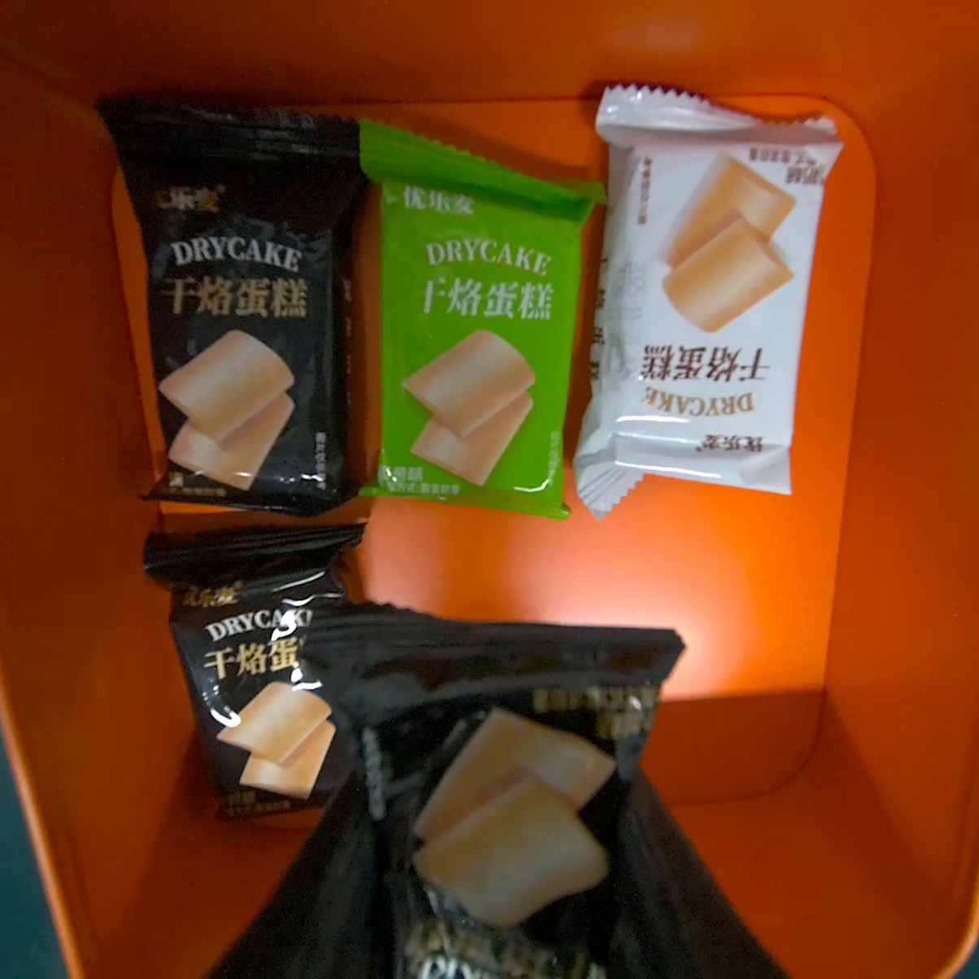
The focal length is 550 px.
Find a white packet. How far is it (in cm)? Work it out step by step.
Position in the image: (717, 178)
Endpoints: (600, 300), (804, 314)
Size in the image = sqrt((804 - 600)**2 + (314 - 300)**2) = 204 px
Real size ~ 4.5 cm
Distance = focal length * real size / size in the image = 550 * 4.5 / 204 = 12.1 cm
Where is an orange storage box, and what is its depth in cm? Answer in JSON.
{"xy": [853, 600], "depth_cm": 14.2}
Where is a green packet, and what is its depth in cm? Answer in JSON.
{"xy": [484, 250], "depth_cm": 11.9}
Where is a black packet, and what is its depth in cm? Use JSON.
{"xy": [244, 185], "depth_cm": 11.5}
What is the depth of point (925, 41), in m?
0.10
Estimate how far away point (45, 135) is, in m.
0.10
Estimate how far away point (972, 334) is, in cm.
10.2
